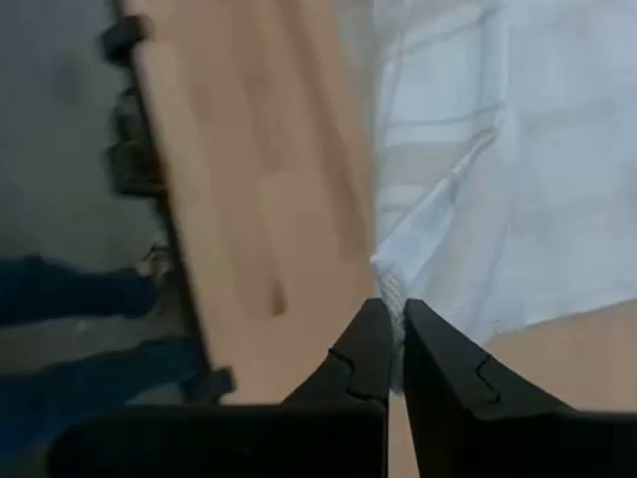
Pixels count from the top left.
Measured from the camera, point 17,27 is 172 cm away.
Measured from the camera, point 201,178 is 45 cm away.
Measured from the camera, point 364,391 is 6 cm away.
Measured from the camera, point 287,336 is 41 cm away.
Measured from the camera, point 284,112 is 42 cm away.
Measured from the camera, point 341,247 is 40 cm away.
